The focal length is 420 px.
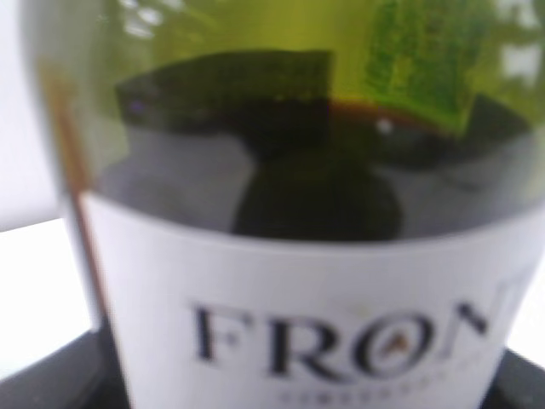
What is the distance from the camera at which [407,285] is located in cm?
3.8

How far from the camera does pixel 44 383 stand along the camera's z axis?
67 millimetres

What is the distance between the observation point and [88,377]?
70mm

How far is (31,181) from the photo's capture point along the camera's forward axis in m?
0.269

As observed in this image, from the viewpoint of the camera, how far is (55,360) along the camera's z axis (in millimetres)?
75

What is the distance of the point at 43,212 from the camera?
0.890ft

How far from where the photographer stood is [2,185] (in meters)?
0.264
